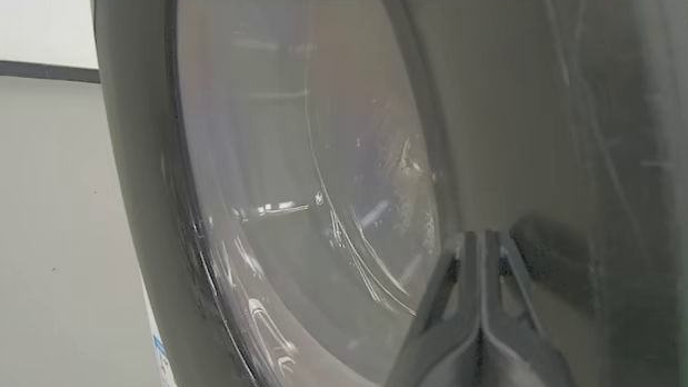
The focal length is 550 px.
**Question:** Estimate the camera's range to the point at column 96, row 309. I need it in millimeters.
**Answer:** 896

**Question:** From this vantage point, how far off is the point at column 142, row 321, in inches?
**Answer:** 34.0

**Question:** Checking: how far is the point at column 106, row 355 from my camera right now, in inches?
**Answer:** 32.2

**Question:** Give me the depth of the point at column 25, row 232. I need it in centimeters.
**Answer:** 105.4

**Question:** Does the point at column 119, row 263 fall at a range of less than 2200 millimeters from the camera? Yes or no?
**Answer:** Yes

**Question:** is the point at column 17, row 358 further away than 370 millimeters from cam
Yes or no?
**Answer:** Yes

